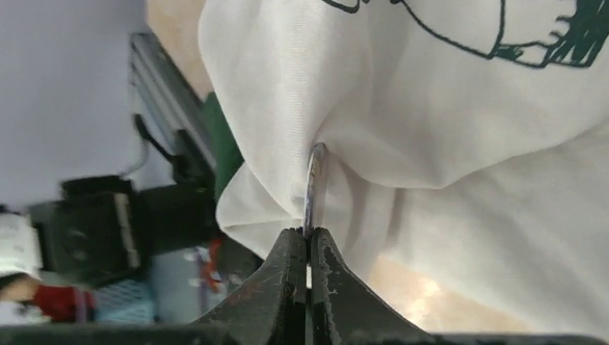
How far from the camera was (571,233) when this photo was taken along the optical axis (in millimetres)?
147

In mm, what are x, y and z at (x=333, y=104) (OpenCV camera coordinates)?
(10, -22, 149)

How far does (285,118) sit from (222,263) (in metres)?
0.299

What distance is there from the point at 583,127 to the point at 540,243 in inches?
1.94

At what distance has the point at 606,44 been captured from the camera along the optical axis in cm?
11.9

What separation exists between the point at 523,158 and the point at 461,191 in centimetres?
3.5

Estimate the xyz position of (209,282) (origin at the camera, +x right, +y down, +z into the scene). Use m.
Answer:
(-0.097, 0.113, 0.465)

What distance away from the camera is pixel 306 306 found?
0.333 feet

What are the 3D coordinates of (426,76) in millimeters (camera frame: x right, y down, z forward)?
(46, -36, 169)

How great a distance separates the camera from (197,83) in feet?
1.417

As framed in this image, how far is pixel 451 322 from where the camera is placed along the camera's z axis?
0.662ft

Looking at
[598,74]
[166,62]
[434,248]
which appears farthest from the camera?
[166,62]

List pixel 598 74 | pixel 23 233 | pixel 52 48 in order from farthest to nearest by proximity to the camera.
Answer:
pixel 52 48 > pixel 23 233 > pixel 598 74

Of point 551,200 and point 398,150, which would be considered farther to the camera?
point 398,150

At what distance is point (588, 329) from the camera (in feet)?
0.482

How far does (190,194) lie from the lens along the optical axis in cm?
41.2

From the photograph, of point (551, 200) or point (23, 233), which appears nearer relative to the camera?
point (551, 200)

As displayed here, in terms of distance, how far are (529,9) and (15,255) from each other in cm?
37.5

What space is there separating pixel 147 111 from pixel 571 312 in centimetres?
55.7

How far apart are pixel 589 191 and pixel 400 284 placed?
0.373 ft

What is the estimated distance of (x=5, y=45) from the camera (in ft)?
1.785

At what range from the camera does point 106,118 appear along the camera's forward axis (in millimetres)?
665

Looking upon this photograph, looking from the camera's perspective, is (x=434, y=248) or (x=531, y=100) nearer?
(x=531, y=100)
